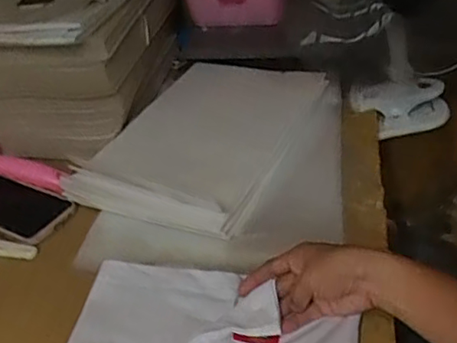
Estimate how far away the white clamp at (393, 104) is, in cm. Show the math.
Edge pixels: (348, 102), (444, 88)
True size ≈ 13.7 cm
Size in pixels = √((444 − 348)² + (102 − 88)²) = 97 px
Focal length ≈ 580 px
Depth = focal length × true size / size in pixels = 580 × 13.7 / 97 = 81.9 cm
